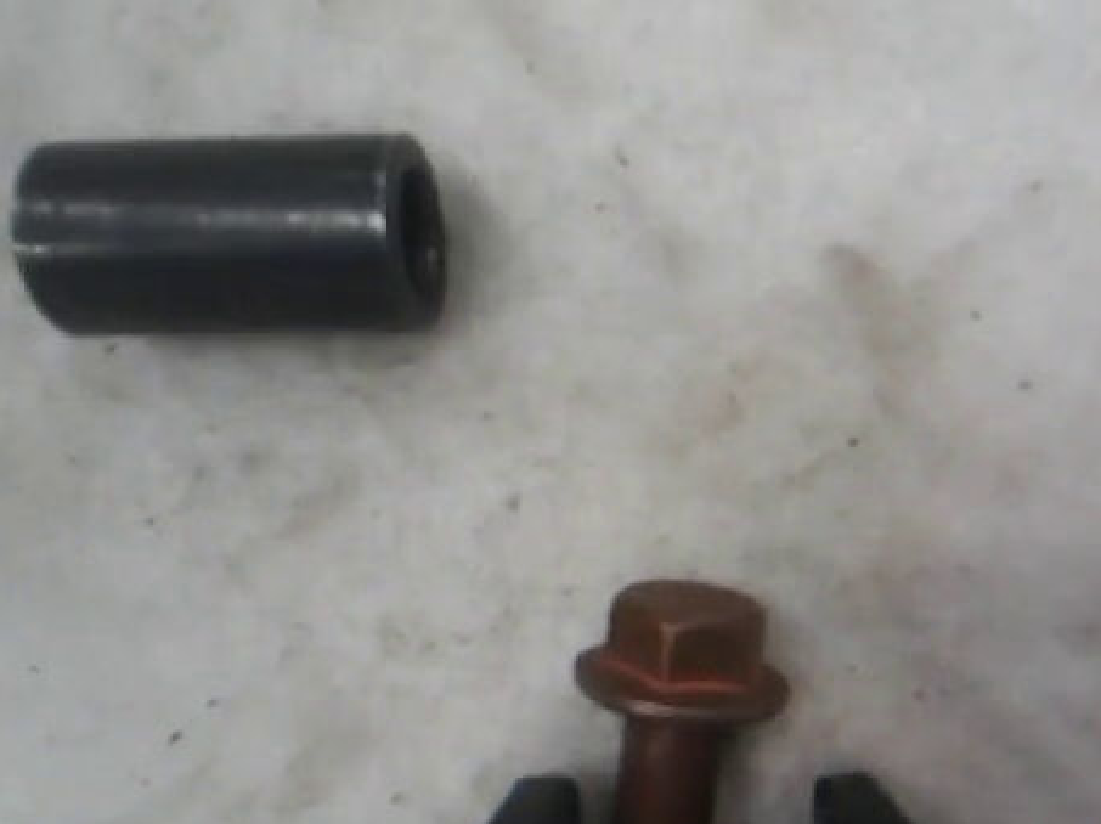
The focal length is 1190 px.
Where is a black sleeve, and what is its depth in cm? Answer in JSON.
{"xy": [224, 232], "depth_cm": 10.4}
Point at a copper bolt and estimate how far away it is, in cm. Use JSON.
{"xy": [676, 672], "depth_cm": 10.5}
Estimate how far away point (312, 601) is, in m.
0.123
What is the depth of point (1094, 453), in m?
0.116
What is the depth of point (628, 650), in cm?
10.7
